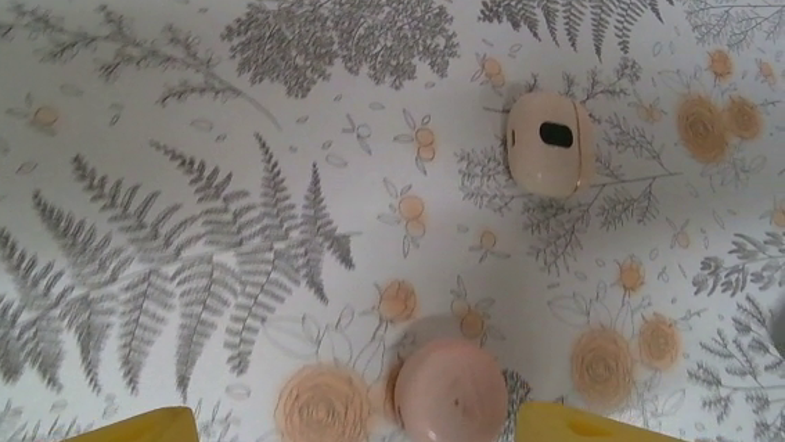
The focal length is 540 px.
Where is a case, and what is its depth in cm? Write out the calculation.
Pixel: (450, 399)
Edge pixels: (410, 355), (494, 439)
Span in pixels = √((494 − 410)² + (439 − 355)²) = 119 px
True span ≈ 4.8 cm
Distance from the camera = focal length × true span ÷ span in pixels = 540 × 4.8 ÷ 119 = 21.8 cm
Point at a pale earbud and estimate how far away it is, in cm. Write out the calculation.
Pixel: (550, 143)
Edge pixels: (550, 92), (550, 196)
Span in pixels = 196 − 92 = 104 px
True span ≈ 5.2 cm
Distance from the camera = focal length × true span ÷ span in pixels = 540 × 5.2 ÷ 104 = 27.0 cm
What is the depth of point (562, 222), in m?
0.281
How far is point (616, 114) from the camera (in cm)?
31.0
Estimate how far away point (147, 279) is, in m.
0.208
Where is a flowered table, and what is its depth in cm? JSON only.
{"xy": [107, 107], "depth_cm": 21.5}
